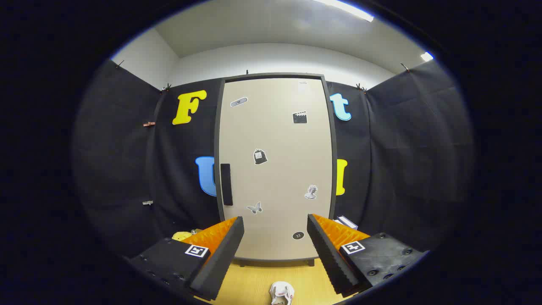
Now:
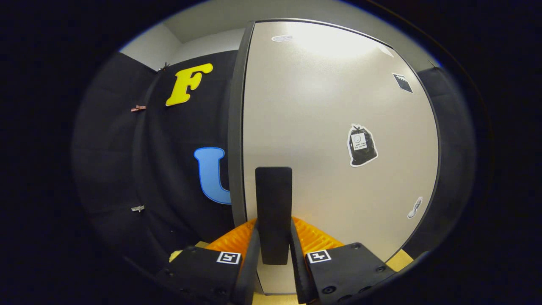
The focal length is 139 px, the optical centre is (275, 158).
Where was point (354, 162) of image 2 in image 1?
[257, 162]
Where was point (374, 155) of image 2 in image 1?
[267, 160]
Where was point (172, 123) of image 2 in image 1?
[178, 138]
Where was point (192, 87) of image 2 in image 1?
[192, 111]
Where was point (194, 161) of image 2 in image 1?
[195, 166]
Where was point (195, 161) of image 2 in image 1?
[196, 167]
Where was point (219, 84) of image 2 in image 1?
[212, 109]
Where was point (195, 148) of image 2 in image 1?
[196, 157]
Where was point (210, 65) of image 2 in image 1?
[204, 92]
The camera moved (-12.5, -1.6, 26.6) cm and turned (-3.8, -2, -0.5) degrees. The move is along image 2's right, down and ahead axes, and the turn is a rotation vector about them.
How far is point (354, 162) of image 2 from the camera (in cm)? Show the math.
In image 1: (257, 162)
Lens distortion: too large to triangulate
Depth ≈ 13.7 cm
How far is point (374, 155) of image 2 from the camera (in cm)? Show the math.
In image 1: (267, 160)
Lens distortion: too large to triangulate
Depth ≈ 13.5 cm
